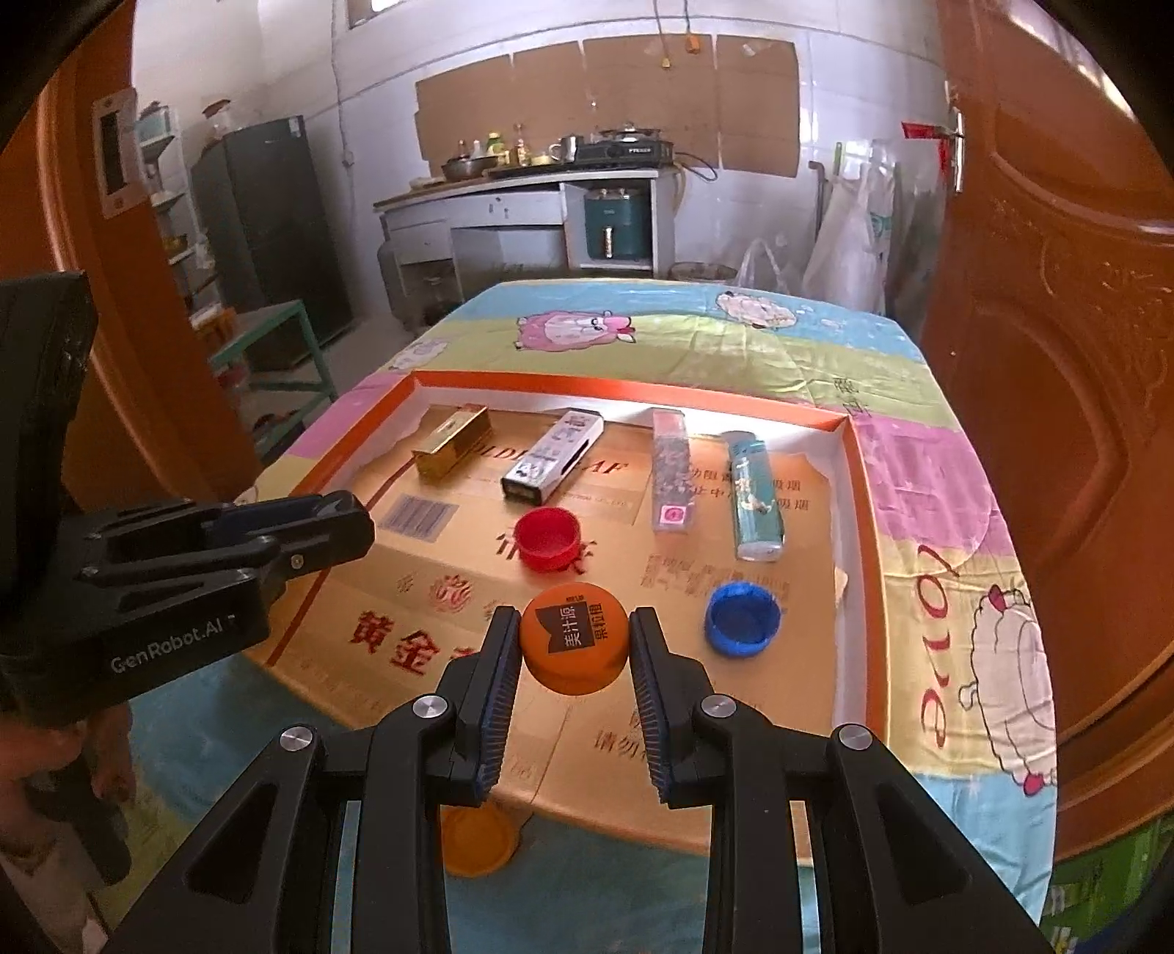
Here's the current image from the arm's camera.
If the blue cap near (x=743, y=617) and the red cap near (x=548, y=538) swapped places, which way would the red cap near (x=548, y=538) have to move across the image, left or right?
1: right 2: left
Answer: 1
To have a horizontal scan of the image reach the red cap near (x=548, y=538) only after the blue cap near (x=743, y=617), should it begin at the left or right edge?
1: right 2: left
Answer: 1
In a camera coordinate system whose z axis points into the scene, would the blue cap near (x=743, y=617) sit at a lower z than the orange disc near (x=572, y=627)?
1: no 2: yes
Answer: 1
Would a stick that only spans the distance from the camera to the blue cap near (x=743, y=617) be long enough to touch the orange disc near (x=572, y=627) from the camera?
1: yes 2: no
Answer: 1
